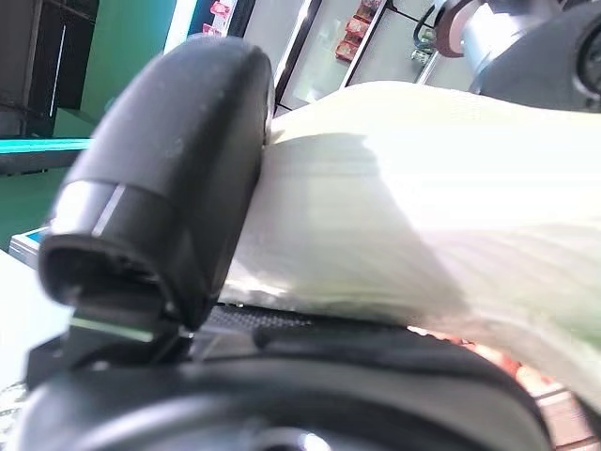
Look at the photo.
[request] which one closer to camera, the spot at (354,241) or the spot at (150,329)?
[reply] The spot at (150,329).
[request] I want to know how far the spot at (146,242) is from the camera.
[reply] Approx. 0.046 meters.
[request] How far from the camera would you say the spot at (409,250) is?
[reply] Approx. 0.076 meters.
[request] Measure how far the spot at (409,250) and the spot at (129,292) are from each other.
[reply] Approx. 0.067 meters.
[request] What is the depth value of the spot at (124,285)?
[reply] Approx. 0.052 meters.
